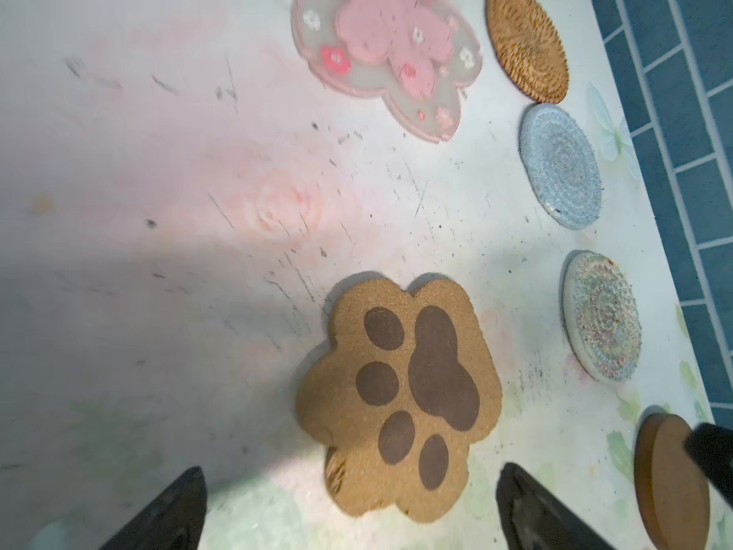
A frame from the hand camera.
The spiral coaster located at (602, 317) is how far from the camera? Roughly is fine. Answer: about 26 centimeters
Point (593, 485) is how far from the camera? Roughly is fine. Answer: about 22 centimeters
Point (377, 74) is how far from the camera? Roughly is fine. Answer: about 19 centimeters
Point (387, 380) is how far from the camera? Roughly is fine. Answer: about 15 centimeters
